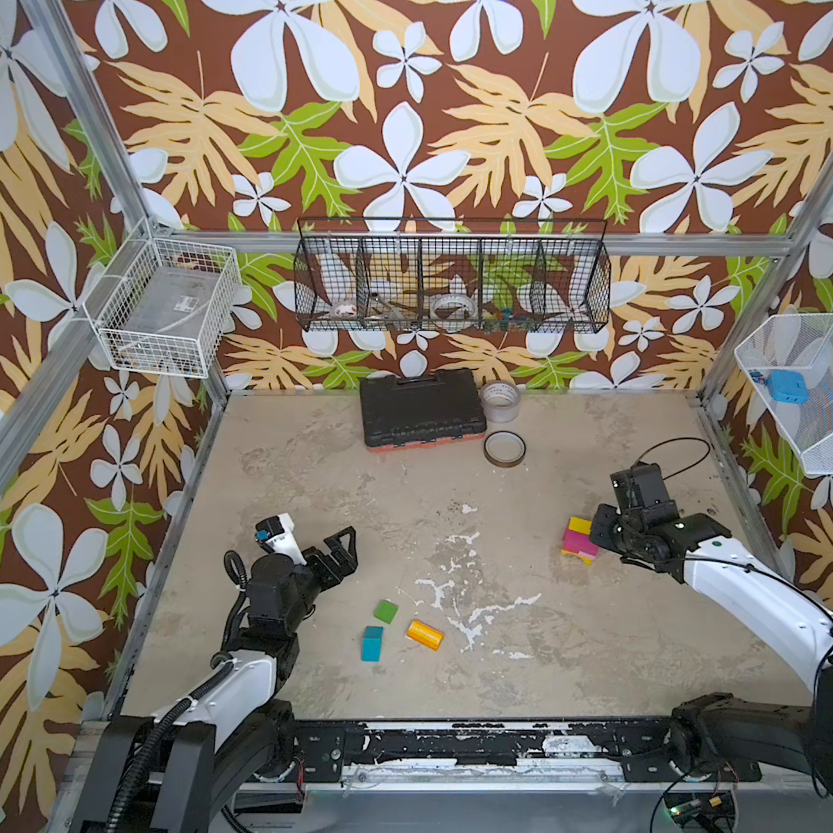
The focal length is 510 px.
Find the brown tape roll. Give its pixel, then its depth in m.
(505, 449), 1.113 m
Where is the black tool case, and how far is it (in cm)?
(396, 413), 113.7 cm
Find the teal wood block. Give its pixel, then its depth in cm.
(372, 636), 86.6 cm
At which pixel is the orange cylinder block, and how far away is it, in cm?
(421, 633), 85.4 cm
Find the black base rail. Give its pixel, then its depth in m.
(645, 751), 0.754 m
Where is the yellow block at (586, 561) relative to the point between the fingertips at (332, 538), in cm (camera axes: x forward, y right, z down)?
5.1, 45.6, 5.1
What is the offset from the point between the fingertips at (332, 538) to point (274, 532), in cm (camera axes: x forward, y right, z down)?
-11.1, -6.5, -3.0
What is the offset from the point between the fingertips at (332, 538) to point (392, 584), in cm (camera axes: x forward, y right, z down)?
4.7, 9.9, 9.4
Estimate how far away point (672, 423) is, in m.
1.186
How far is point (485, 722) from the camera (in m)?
0.791
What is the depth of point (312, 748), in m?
0.756
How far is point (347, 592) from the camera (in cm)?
92.8
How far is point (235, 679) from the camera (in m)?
0.559
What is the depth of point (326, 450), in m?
1.122
